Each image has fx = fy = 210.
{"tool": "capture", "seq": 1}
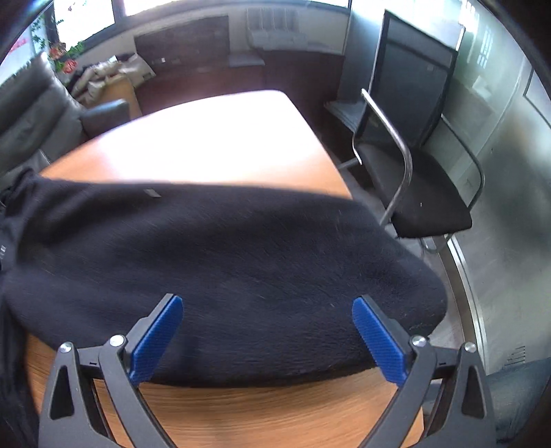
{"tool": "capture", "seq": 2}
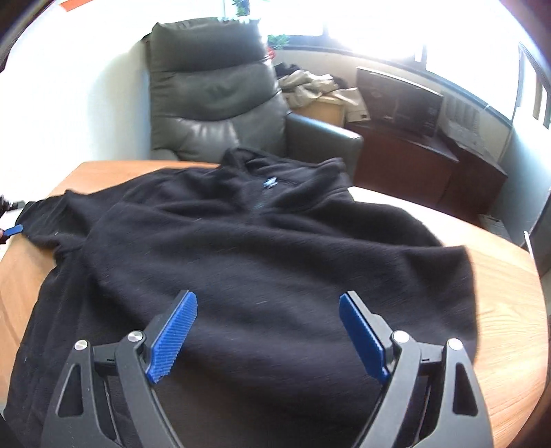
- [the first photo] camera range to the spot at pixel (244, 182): 7.6 in
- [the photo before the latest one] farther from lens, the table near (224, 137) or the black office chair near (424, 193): The black office chair
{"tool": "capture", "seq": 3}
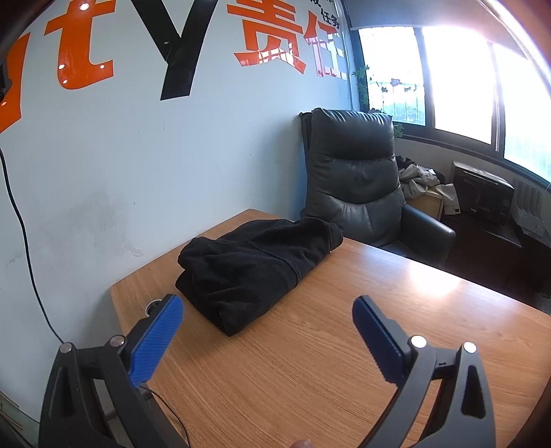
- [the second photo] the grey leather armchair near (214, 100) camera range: 27.5 in
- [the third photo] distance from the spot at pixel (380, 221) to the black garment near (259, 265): 34.8 in
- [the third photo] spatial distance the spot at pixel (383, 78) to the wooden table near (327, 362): 76.2 in
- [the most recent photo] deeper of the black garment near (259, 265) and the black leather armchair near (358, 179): The black leather armchair
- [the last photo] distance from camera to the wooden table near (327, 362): 13.3 in
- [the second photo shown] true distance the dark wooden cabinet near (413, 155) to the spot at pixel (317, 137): 22.2 in
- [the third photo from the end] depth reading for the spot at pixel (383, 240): 6.2 in
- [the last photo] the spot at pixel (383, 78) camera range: 46.4 in
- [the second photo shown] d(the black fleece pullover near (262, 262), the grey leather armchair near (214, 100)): 30.7 in
